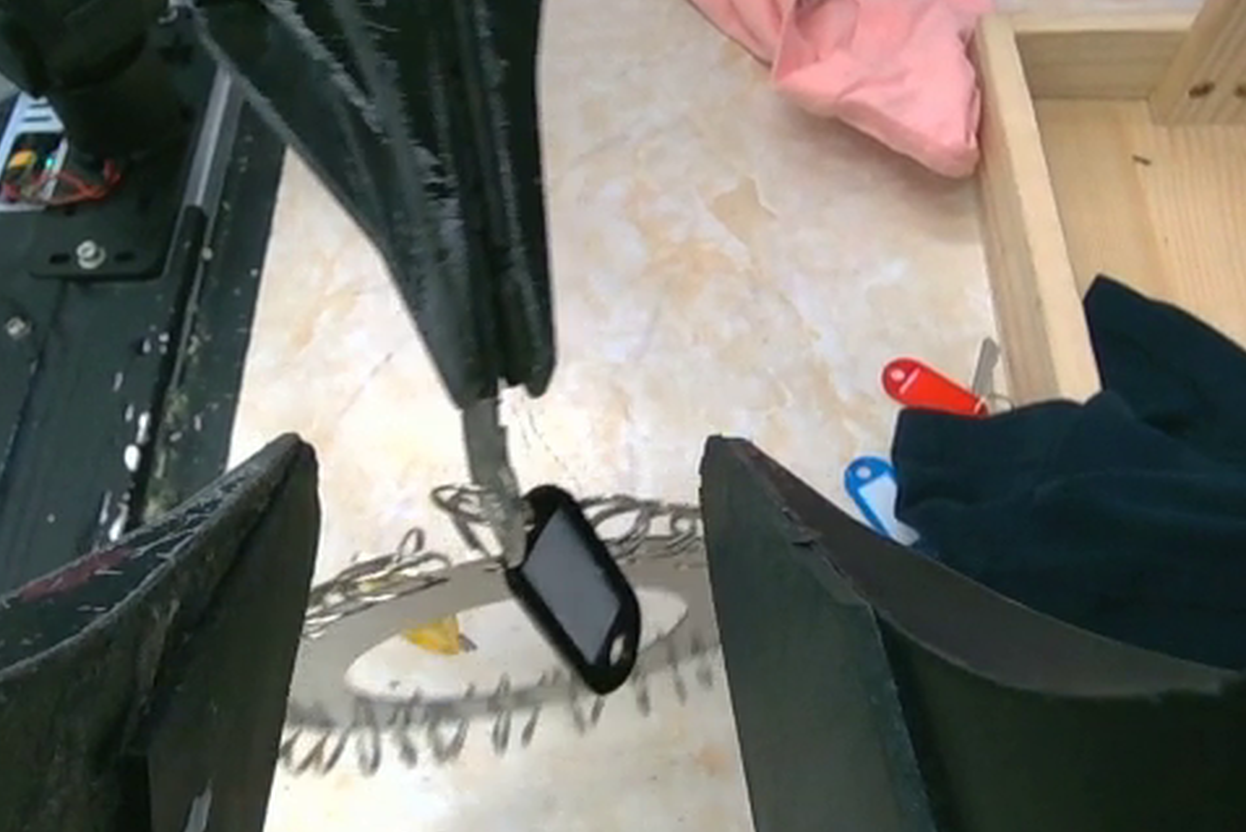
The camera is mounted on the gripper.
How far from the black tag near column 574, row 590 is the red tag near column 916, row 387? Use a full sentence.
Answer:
The real-world distance between the red tag near column 916, row 387 and the black tag near column 574, row 590 is approximately 0.329 metres.
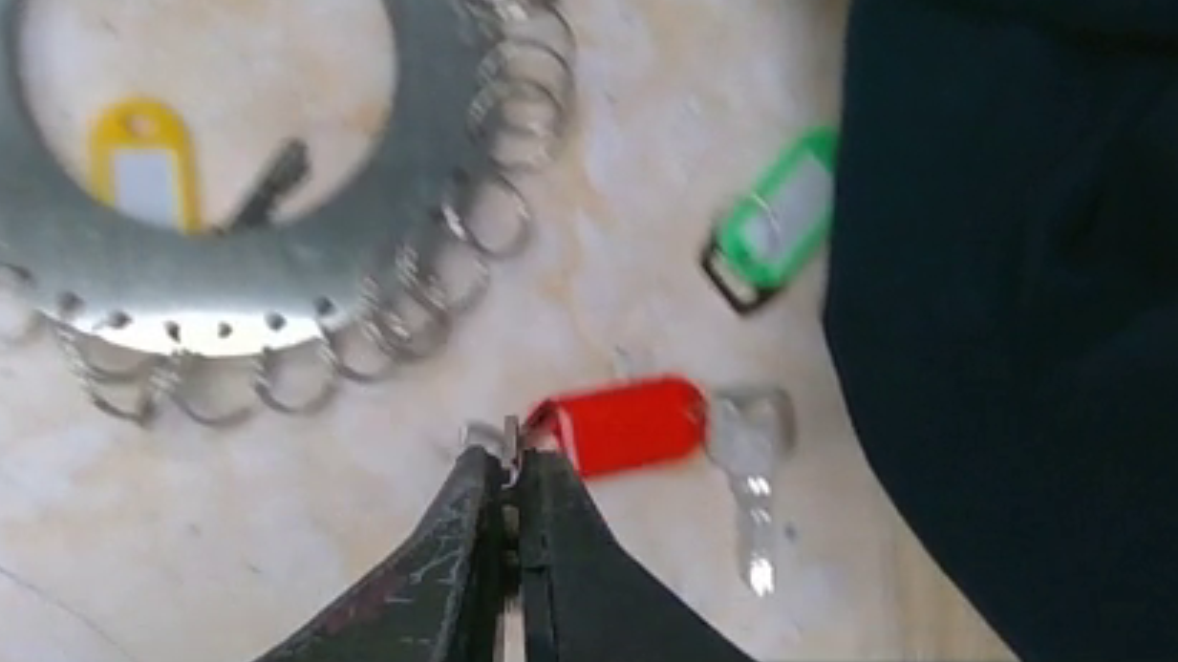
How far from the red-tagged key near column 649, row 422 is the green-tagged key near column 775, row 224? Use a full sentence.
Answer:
The real-world distance between the green-tagged key near column 775, row 224 and the red-tagged key near column 649, row 422 is approximately 0.061 metres.
